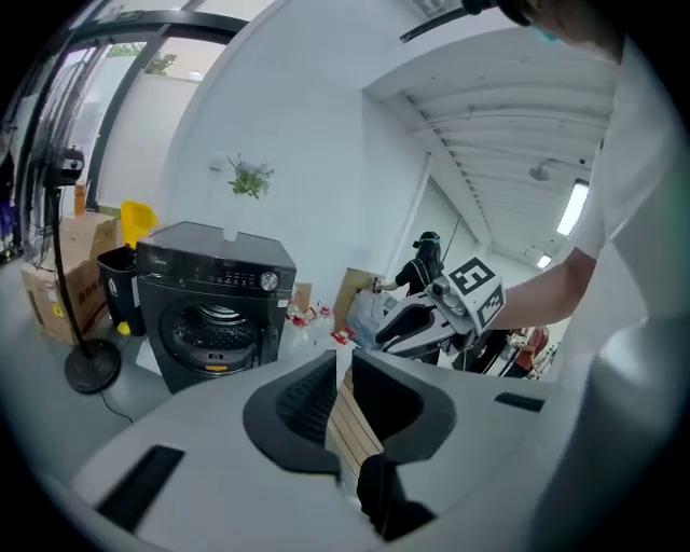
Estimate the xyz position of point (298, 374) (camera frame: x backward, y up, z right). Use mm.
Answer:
(-72, -51, -23)

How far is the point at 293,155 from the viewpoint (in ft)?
3.351

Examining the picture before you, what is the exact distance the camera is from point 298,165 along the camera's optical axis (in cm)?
106.7

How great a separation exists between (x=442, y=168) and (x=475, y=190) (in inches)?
38.85

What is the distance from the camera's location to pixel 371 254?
179.3 centimetres

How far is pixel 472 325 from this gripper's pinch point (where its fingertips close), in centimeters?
17.5

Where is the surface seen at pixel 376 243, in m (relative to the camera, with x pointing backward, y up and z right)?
(-1.765, 0.335, 0.356)

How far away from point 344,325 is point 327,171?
166.1 cm

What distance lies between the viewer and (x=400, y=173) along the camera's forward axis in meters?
1.564

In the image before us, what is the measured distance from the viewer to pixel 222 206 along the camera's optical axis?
3.048 feet

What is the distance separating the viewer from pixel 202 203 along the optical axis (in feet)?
2.788

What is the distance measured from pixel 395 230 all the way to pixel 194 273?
1.850 m

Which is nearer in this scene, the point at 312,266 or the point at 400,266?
the point at 312,266

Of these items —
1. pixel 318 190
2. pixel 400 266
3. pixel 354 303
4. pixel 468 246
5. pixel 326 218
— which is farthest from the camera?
pixel 468 246

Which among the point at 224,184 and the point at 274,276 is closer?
the point at 274,276

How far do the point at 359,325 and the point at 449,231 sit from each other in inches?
104.13

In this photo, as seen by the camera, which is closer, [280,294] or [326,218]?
[280,294]

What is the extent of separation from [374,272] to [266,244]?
1.360 m

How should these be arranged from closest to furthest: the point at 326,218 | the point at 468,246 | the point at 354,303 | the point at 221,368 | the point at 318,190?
the point at 221,368
the point at 318,190
the point at 326,218
the point at 354,303
the point at 468,246

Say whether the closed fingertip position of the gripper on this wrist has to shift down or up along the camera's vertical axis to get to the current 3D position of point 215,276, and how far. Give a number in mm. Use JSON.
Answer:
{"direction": "up", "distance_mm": 43}

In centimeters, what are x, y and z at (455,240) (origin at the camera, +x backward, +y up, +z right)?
(-316.8, 71.8, 245.3)

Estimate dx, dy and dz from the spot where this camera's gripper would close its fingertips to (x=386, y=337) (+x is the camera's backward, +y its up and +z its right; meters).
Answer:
(-0.134, -0.049, 0.058)

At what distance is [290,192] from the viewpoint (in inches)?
44.15

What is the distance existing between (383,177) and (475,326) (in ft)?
5.501

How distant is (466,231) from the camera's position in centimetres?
336.3

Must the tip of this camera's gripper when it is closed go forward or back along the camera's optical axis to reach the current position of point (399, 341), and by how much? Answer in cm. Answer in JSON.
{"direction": "forward", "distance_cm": 9.9}

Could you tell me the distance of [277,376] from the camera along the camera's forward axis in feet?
0.228
